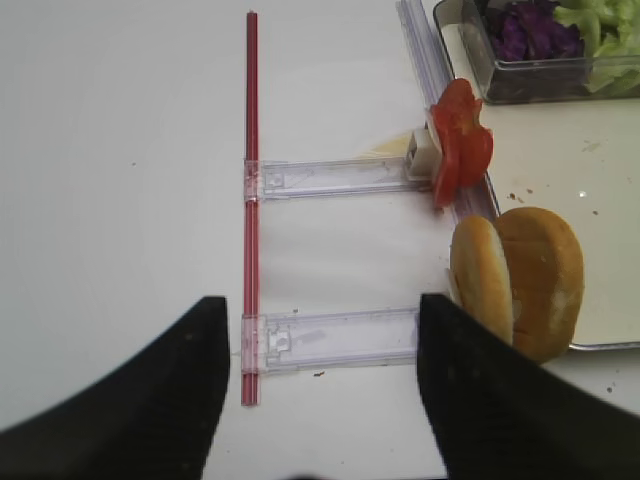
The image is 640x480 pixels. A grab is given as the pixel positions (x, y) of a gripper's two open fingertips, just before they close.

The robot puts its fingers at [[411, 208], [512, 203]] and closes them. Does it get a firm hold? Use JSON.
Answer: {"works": false, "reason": "slips"}

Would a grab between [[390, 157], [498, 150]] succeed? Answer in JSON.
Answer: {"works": true}

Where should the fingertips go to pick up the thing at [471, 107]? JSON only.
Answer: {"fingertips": [[408, 121], [496, 186]]}

